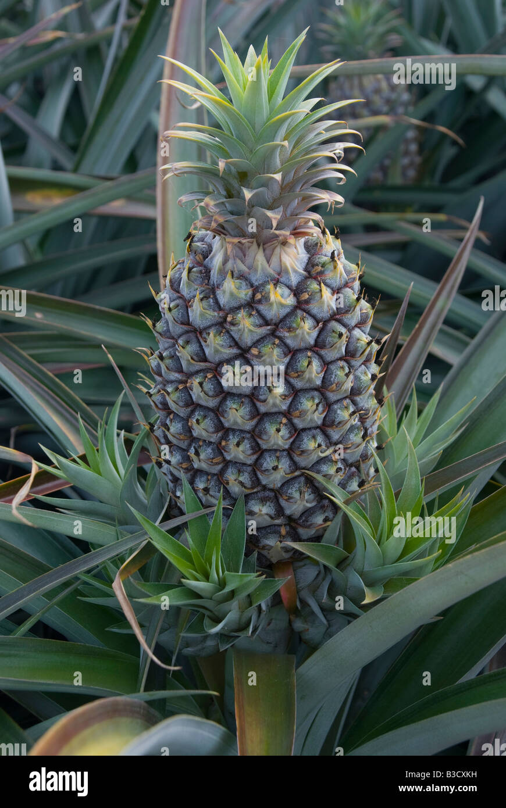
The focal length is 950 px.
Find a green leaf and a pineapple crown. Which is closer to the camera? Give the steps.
Green leaf: at (429, 322), depth ≈ 64.0 cm
Pineapple crown: at (263, 147), depth ≈ 48.8 cm
Comparison: 48.8 < 64.0
Answer: pineapple crown
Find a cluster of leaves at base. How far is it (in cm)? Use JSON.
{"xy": [211, 579], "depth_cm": 50.6}
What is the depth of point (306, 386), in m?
0.507
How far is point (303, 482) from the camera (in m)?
0.525
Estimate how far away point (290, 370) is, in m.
0.504
